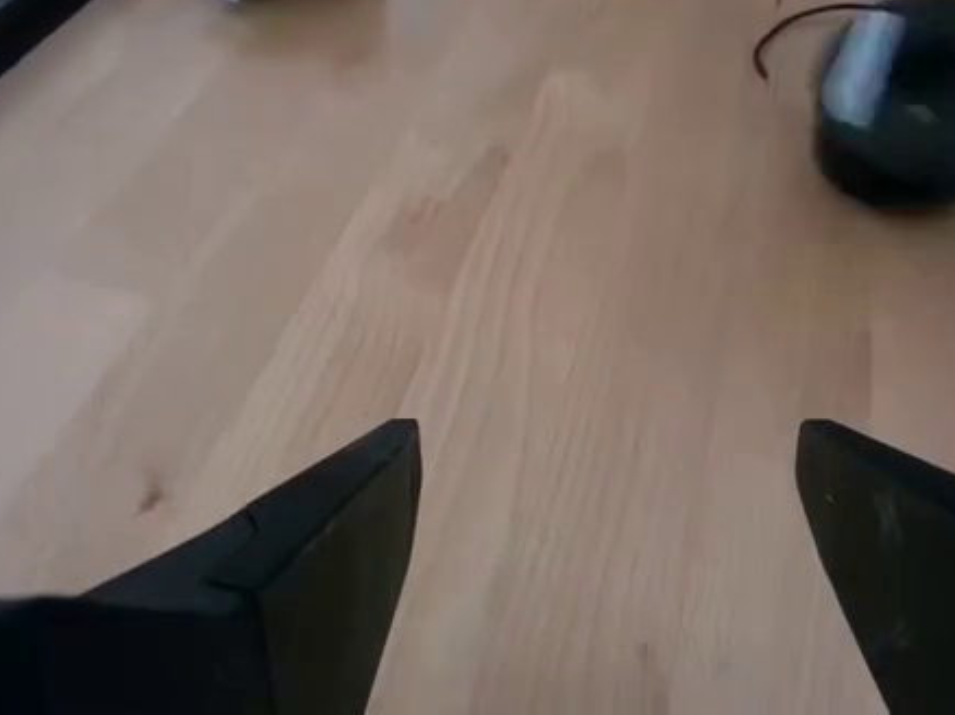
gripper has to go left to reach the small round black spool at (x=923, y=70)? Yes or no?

no

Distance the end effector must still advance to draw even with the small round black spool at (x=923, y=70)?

14.5 centimetres

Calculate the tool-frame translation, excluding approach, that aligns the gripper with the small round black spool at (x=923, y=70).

11.0 centimetres right; 5.7 centimetres up

